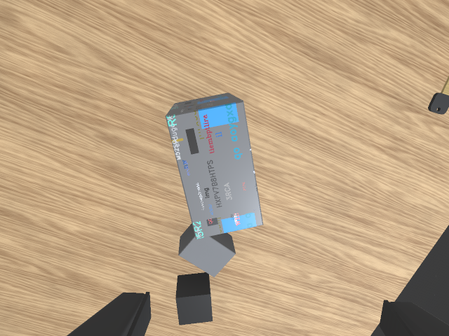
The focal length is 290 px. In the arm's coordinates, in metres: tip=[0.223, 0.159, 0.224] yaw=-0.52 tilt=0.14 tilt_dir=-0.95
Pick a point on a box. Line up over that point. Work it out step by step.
Box: at (215, 164)
Where the gripper would land: (223, 168)
Error right in the picture: about -0.005 m
Error up in the picture: about 0.003 m
Picture right, in the arm's axes = (cos(yaw), sin(yaw)) = (cos(-0.52), sin(-0.52)) = (0.868, -0.497)
Picture up, in the arm's axes = (-sin(yaw), cos(yaw)) = (0.497, 0.868)
Move = error right * picture right + error up * picture up = -0.005 * (0.868, -0.497) + 0.003 * (0.497, 0.868) = (-0.003, 0.005) m
Goal = tip + move = (0.223, 0.159) + (-0.003, 0.005) = (0.220, 0.164) m
Distance to move = sqrt((-0.003)^2 + 0.005^2) = 0.006 m
Lined up to begin with (within 0.02 m)? 0.006 < 0.02, so yes
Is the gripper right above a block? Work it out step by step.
Block: at (206, 250)
Where the gripper would land: (223, 168)
Error right in the picture: about -0.009 m
Error up in the picture: about -0.105 m
Picture right, in the arm's axes = (cos(yaw), sin(yaw)) = (cos(-0.52), sin(-0.52)) = (0.868, -0.497)
Picture up, in the arm's axes = (-sin(yaw), cos(yaw)) = (0.497, 0.868)
Move = error right * picture right + error up * picture up = -0.009 * (0.868, -0.497) + (-0.105) * (0.497, 0.868) = (-0.060, -0.087) m
Goal = tip + move = (0.223, 0.159) + (-0.060, -0.087) = (0.163, 0.072) m
Distance to move = sqrt((-0.060)^2 + (-0.087)^2) = 0.106 m
Lined up (within 0.02 m)? 0.106 >= 0.02, so no
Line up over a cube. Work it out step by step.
Cube: at (194, 298)
Where the gripper would land: (223, 168)
Error right in the picture: about -0.024 m
Error up in the picture: about -0.162 m
Picture right, in the arm's axes = (cos(yaw), sin(yaw)) = (cos(-0.52), sin(-0.52)) = (0.868, -0.497)
Picture up, in the arm's axes = (-sin(yaw), cos(yaw)) = (0.497, 0.868)
Move = error right * picture right + error up * picture up = -0.024 * (0.868, -0.497) + (-0.162) * (0.497, 0.868) = (-0.101, -0.129) m
Goal = tip + move = (0.223, 0.159) + (-0.101, -0.129) = (0.122, 0.030) m
Distance to move = sqrt((-0.101)^2 + (-0.129)^2) = 0.164 m
Lined up to begin with (within 0.02 m)? 0.164 >= 0.02, so no
